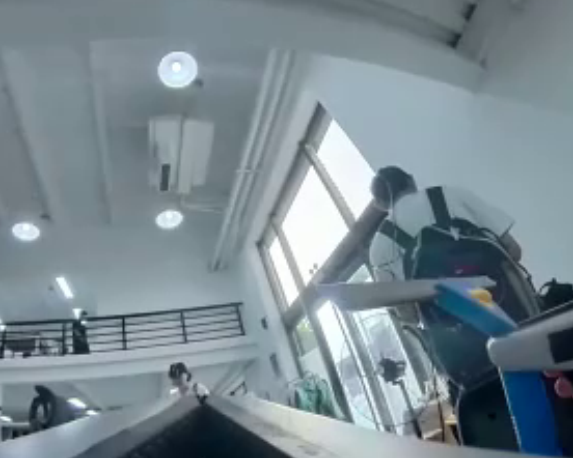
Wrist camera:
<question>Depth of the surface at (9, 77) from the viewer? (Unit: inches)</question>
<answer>roughly 135.2 in</answer>
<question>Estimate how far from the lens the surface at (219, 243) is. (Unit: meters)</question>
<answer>roughly 6.728 m</answer>
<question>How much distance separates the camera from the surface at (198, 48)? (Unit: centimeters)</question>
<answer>roughly 427.8 cm</answer>
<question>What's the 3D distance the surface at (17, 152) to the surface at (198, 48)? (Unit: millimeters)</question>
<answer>roughly 3881 mm</answer>
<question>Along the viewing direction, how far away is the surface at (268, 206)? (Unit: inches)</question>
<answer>roughly 237.6 in</answer>
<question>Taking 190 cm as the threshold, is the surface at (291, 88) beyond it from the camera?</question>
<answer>yes</answer>
